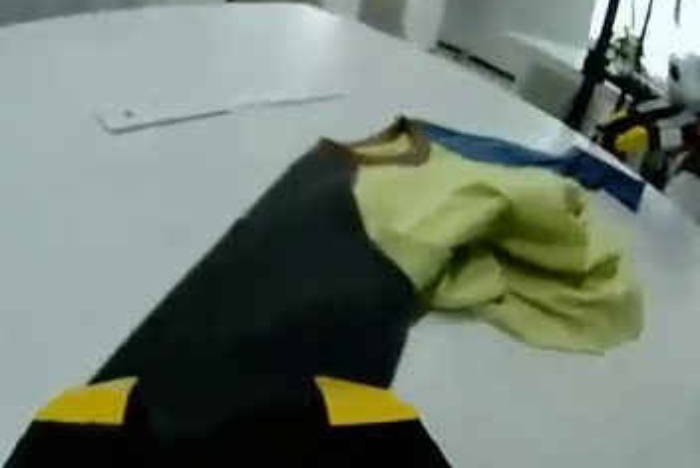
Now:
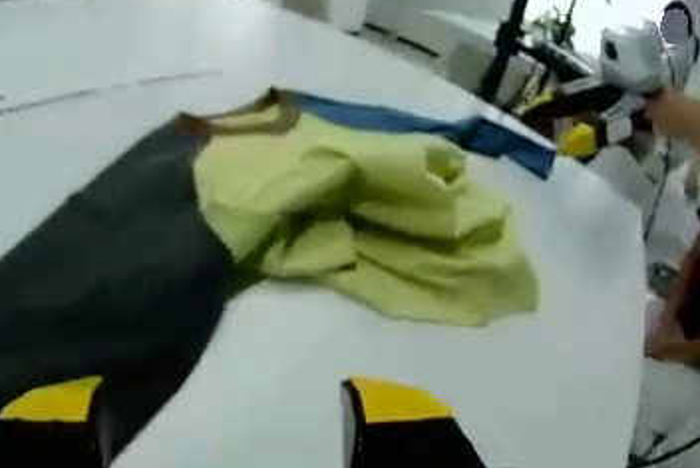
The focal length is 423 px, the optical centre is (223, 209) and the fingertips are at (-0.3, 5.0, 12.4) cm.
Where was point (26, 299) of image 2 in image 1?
[218, 327]
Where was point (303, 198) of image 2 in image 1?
[465, 233]
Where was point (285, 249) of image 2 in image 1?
[451, 282]
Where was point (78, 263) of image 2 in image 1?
[263, 292]
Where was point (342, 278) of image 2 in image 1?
[495, 310]
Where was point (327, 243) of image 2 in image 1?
[482, 277]
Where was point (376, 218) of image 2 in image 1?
[521, 252]
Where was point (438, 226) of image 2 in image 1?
[572, 260]
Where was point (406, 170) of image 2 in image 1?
[551, 207]
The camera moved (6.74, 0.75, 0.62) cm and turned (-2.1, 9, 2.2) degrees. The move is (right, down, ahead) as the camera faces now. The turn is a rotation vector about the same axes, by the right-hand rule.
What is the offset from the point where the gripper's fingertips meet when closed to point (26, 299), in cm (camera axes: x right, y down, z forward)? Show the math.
In image 1: (218, 327)
Lens distortion: too large to triangulate
Depth ≈ 20.2 cm
Right of the camera ≈ -10.4 cm
Down from the camera ≈ 4.8 cm
Offset = (right, down, depth) − fingertips = (-10.4, 4.8, 20.2) − (-0.3, 5.0, 12.4) = (-10.1, -0.2, 7.8) cm
Between the fingers? no
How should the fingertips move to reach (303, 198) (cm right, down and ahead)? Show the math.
In image 1: (465, 233)
Lens distortion: too large to triangulate
Depth ≈ 24.8 cm
Right of the camera = (x − centre x) × depth ÷ focal length = (303 − 223) × 24.8 ÷ 423 = 4.7 cm
Down from the camera = (y − centre y) × depth ÷ focal length = (198 − 209) × 24.8 ÷ 423 = -0.6 cm
Offset = (right, down, depth) − fingertips = (4.7, -0.6, 24.8) − (-0.3, 5.0, 12.4) = (5.0, -5.6, 12.4) cm
Between the fingers? no
